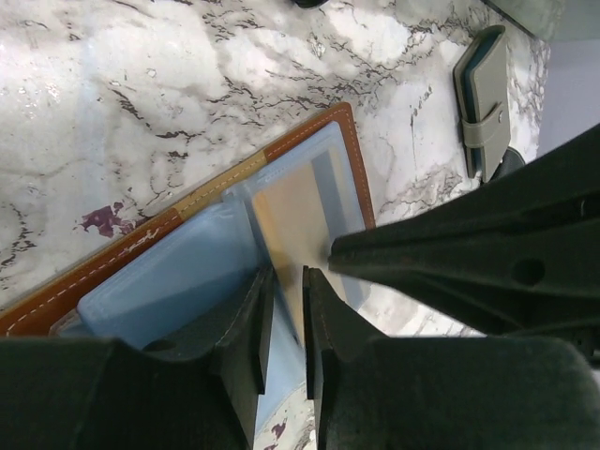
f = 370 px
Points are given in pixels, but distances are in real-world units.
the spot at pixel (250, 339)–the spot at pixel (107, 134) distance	0.073 m
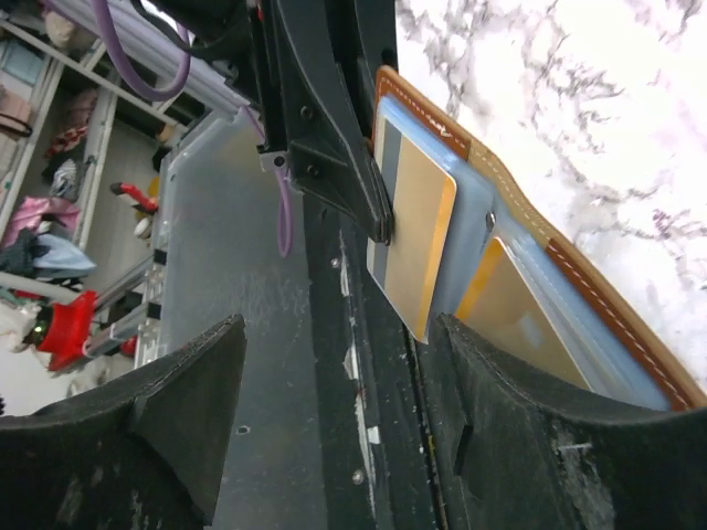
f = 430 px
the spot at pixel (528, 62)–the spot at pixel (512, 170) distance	0.124 m
